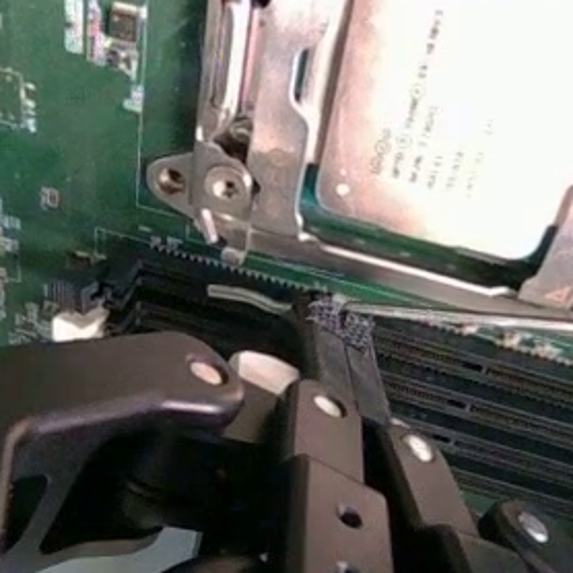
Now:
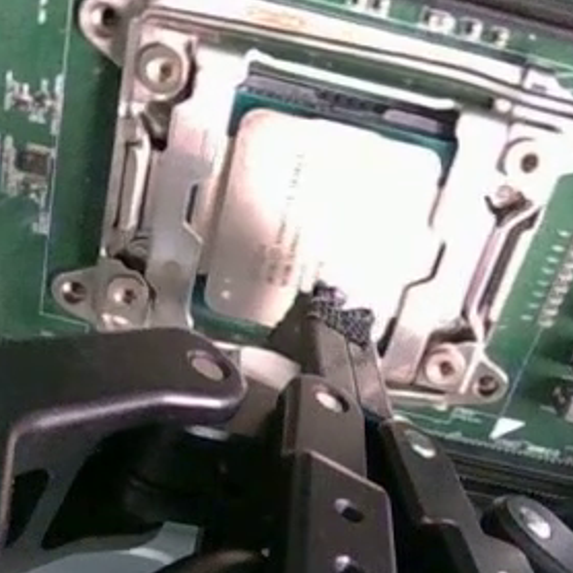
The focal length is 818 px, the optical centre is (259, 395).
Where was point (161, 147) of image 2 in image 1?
[264, 1]
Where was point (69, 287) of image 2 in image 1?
[165, 176]
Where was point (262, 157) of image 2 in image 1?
[389, 13]
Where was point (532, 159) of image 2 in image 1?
out of view
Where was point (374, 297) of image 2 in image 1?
[529, 200]
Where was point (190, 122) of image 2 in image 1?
out of view
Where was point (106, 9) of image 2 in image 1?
out of view
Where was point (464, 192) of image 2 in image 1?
out of view
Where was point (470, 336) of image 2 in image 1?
out of view
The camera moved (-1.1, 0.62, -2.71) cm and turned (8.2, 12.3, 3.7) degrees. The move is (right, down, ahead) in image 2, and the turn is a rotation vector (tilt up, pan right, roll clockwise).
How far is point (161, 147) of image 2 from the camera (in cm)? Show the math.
Same point in image 1: (264, 1)
Lens distortion: small
With the camera's turn undone = (264, 1) rotated by (-8.2, -12.3, -3.7) degrees = (69, 135)
Parallax in x = 69 - 161 = -92 px
Pixels from centre = 69 - 259 = -190 px
Depth = (focal length · move right - pixels from centre · move ahead) / parallax = (818 · (-1.1) - (-190) · (-2.71)) / (-92) = (-899.8 - 514.9) / (-92) = -1414.7 / (-92) = 15.4 cm
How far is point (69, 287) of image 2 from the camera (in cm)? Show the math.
Same point in image 1: (165, 176)
Lens distortion: small
With the camera's turn undone = (165, 176) rotated by (-8.2, -12.3, -3.7) degrees = (-26, 303)
Parallax in x = -26 - 69 = -95 px
Pixels from centre = -26 - 259 = -285 px
Depth = (focal length · move right - pixels from centre · move ahead) / parallax = (818 · (-1.1) - (-285) · (-2.71)) / (-95) = (-899.8 - 772.35) / (-95) = -1672.15 / (-95) = 17.6 cm
